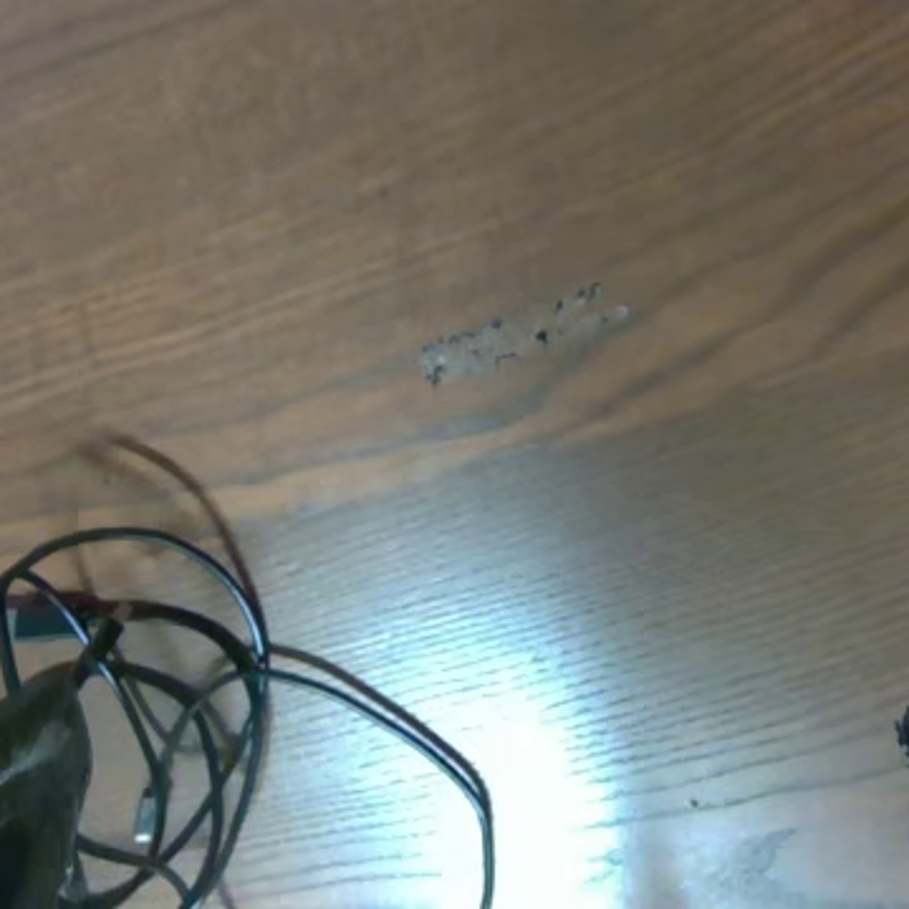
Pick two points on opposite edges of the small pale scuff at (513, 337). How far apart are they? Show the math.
True size ≈ 7.4 cm
Edges: (419, 370), (603, 306)
Size in pixels = sqrt((603 - 419)^2 + (370 - 306)^2) = 195 px
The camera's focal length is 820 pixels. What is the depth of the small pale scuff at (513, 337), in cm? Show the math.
Depth = focal length * true size / size in pixels = 820 * 7.4 / 195 = 31.1 cm
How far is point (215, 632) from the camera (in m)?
0.346
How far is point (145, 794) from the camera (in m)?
0.362
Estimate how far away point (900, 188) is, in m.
0.292
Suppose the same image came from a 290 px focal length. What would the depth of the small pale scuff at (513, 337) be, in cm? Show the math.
Depth = focal length * true size / size in pixels = 290 * 7.4 / 195 = 11.0 cm
